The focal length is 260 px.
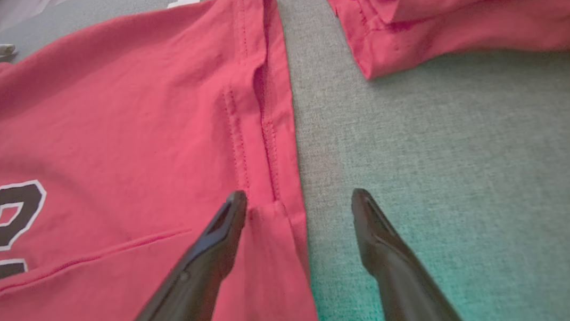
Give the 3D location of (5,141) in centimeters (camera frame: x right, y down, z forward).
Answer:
(-17.6, -1.2, 16.4)

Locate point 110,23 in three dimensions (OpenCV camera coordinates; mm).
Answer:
(-110, -87, 172)

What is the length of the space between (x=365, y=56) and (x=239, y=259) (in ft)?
0.378

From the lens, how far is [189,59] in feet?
0.529

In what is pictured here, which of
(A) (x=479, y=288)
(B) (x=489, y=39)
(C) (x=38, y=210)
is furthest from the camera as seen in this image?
(C) (x=38, y=210)

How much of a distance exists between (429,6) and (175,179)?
0.135 meters

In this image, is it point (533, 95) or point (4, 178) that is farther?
point (4, 178)

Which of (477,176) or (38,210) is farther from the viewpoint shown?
(38,210)

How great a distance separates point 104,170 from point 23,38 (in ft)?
0.809

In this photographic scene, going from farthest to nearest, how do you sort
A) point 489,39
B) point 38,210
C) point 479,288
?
point 38,210
point 489,39
point 479,288

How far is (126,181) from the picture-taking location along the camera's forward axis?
13.4cm

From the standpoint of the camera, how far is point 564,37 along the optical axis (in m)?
0.100

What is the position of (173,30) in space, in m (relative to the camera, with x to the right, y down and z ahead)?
(-0.072, -0.084, 0.175)

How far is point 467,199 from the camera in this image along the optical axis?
101 millimetres

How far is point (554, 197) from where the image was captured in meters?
0.094

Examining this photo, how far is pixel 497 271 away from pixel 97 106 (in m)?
0.218

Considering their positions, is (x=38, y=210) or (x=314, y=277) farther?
(x=38, y=210)

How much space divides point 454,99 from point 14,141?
0.252 m

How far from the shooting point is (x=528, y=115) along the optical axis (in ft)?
0.360

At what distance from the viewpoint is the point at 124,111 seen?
6.14 inches

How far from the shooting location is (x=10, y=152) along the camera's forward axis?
0.159 m

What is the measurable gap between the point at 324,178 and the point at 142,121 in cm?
10.6

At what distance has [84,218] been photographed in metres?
0.133
